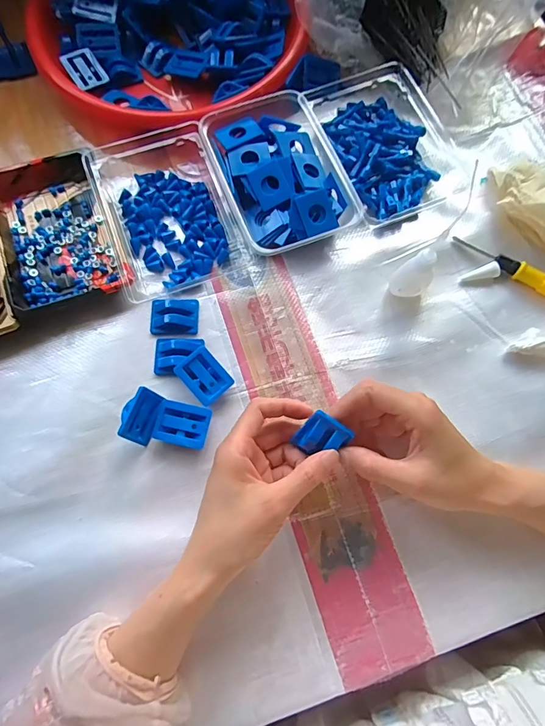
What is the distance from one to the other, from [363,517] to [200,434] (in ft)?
0.499

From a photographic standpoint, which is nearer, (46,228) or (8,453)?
(8,453)

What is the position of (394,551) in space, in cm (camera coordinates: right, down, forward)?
(9.8, 15.3, 33.9)

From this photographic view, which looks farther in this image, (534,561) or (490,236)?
(490,236)

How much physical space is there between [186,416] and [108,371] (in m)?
0.086

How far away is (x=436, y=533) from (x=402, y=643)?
8.6cm

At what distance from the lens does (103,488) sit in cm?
35.4

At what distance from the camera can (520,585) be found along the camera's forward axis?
0.335 metres

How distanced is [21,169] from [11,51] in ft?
0.545

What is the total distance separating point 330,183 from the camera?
1.354 feet

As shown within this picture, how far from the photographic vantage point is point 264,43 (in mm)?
460

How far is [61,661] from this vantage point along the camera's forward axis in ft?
0.873

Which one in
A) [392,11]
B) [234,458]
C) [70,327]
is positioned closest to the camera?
[234,458]

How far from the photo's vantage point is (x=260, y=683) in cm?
31.4

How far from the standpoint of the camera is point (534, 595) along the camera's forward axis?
333mm

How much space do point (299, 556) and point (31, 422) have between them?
258 millimetres

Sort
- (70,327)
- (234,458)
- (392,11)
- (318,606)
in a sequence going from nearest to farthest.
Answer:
(234,458), (318,606), (70,327), (392,11)

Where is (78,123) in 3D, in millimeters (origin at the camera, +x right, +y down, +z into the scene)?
(-213, -263, 460)

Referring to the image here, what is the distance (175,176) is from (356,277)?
213 millimetres

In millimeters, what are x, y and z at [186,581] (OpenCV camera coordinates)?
(-57, 145, 278)

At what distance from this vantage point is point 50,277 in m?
0.401

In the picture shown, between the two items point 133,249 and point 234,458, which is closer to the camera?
point 234,458

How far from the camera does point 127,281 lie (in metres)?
0.380
